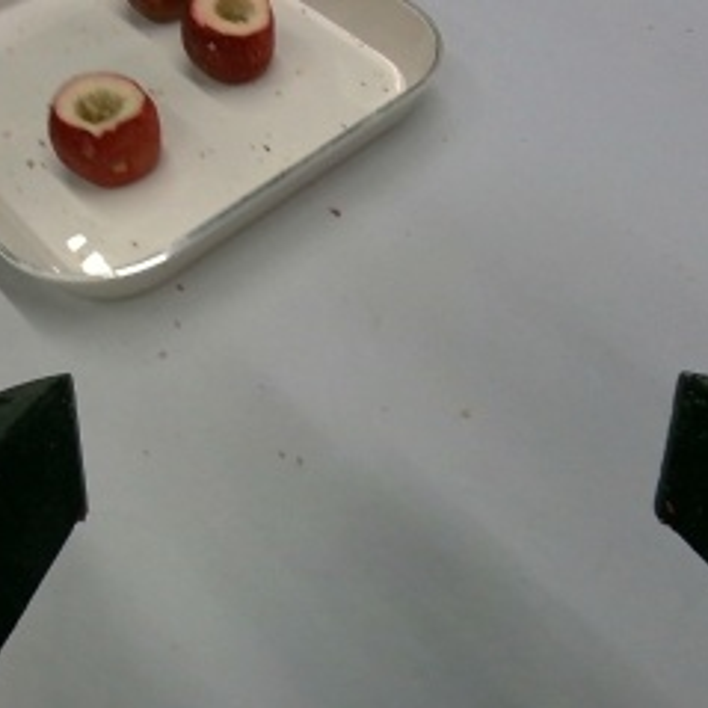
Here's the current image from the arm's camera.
width of the red cored fruit @ (105, 111), in metres? Reply in plain English. Answer: That'd be about 0.03 m.
